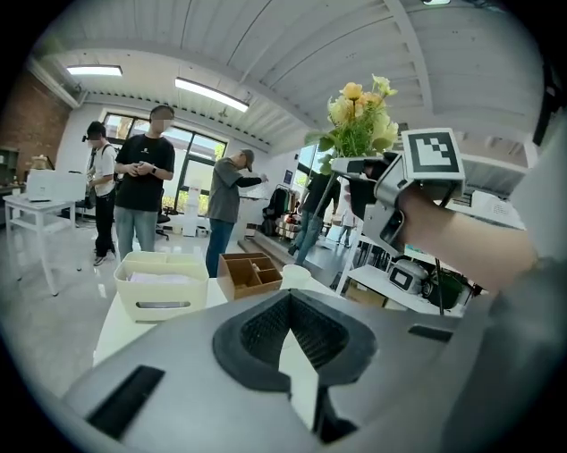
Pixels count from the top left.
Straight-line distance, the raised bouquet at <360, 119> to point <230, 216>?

125.6cm

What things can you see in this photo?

Flowers, a gripper, a hand-held device with a marker, bins, a cup, tables, people, ceiling lights

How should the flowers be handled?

Hold gently by the stems, without crushing the petals.

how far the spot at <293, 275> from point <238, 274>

29.3cm

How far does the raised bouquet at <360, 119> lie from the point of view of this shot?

17.9cm

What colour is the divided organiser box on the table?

Brown

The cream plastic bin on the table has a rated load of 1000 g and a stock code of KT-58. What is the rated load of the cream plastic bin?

The cream plastic bin has a rated load of 1000 g.

